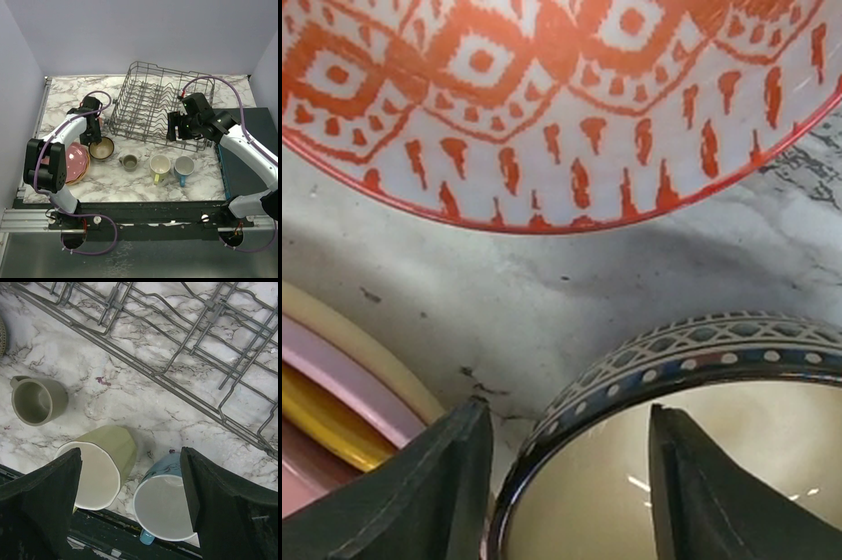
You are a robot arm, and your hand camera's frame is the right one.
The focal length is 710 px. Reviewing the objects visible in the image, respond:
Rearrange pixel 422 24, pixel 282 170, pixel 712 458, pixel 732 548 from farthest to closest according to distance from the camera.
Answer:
pixel 282 170 → pixel 422 24 → pixel 712 458 → pixel 732 548

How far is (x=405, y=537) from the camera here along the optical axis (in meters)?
0.088

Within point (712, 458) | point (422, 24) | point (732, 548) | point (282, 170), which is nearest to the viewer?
point (732, 548)

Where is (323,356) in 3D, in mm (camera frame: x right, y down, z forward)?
(-51, 16, 152)

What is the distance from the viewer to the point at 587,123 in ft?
0.430

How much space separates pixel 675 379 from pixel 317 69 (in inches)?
3.19

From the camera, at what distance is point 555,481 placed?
0.167 metres

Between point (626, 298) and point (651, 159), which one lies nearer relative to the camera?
point (651, 159)

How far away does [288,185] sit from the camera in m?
0.181

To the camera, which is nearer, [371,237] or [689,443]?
[689,443]

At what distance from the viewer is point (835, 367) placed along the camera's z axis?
0.123 metres

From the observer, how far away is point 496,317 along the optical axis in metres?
0.192

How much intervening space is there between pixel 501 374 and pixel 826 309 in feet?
0.295

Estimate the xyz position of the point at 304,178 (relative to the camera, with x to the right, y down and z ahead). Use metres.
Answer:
(-0.063, -0.025, 0.179)

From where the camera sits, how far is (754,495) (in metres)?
0.091

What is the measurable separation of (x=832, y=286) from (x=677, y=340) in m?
0.059

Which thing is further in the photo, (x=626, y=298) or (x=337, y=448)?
(x=626, y=298)

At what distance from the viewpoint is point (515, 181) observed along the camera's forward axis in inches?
4.78

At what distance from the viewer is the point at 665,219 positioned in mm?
173

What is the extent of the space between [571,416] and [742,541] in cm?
6.3

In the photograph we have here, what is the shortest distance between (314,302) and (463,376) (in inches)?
1.92

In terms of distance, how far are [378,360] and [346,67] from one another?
7.0 centimetres

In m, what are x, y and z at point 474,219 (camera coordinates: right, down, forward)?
(-0.014, -0.010, 0.117)
